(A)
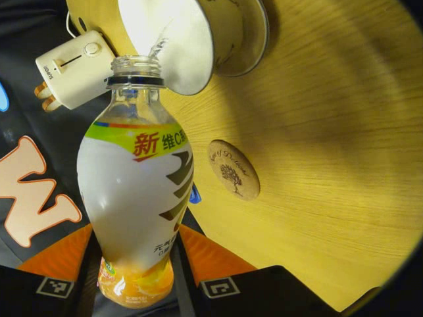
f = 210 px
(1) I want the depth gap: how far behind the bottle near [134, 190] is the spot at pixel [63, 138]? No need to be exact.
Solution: 18 inches
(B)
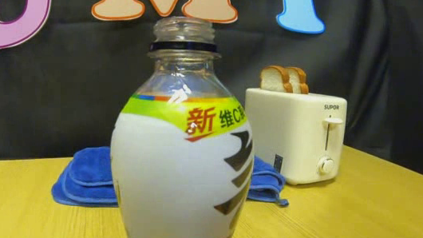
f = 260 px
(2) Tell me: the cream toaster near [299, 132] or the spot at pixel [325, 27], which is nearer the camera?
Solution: the cream toaster near [299, 132]
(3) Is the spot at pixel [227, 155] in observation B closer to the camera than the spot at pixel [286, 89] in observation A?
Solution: yes
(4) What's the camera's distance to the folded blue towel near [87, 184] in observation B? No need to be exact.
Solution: 12 inches
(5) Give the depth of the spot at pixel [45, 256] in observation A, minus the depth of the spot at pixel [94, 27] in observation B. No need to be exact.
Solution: -17 inches
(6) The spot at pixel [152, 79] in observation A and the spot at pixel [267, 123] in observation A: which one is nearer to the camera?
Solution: the spot at pixel [152, 79] in observation A
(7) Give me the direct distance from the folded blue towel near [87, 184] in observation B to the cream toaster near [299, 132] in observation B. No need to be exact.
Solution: 13 inches
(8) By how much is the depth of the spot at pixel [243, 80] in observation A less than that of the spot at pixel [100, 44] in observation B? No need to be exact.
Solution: 15 inches
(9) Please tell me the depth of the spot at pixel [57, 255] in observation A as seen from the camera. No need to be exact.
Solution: 3 inches
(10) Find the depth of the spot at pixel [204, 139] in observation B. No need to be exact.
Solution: 3 inches
